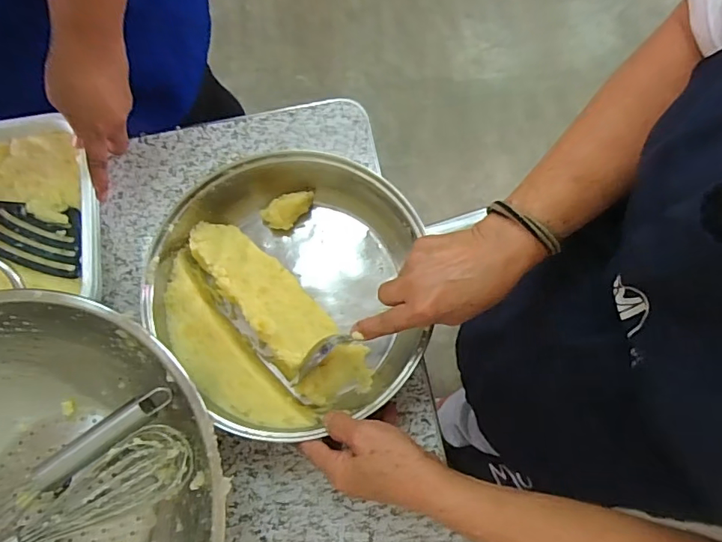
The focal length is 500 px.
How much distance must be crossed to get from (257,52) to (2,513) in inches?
49.70

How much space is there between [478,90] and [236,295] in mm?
1166

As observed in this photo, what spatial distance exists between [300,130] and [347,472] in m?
0.383

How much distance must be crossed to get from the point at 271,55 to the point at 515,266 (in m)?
1.250

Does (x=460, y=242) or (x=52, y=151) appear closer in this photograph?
(x=460, y=242)

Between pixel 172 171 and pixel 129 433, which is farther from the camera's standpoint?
pixel 172 171

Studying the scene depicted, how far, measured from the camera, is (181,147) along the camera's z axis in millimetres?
585

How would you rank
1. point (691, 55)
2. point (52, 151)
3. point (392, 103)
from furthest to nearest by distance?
point (392, 103), point (52, 151), point (691, 55)

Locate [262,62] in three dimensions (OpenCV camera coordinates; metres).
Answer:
(-0.276, -0.584, 1.392)

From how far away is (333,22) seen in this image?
4.731 ft

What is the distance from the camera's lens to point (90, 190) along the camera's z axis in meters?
0.521

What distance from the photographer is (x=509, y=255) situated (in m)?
0.369

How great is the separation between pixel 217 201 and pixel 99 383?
0.213 metres

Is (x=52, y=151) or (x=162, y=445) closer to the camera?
(x=162, y=445)

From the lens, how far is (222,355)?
481mm

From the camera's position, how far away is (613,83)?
35.0cm

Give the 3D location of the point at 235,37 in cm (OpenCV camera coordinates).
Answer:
(-37.1, -69.0, 147.1)

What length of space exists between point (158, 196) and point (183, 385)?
0.267 metres

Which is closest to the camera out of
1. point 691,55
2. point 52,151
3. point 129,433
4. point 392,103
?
point 691,55

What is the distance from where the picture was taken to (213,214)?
0.533m

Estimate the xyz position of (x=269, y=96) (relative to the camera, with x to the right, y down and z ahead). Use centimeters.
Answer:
(-25.4, -48.4, 137.6)

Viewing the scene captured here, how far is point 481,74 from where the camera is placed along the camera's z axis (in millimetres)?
1428

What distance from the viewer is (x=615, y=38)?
1427 millimetres
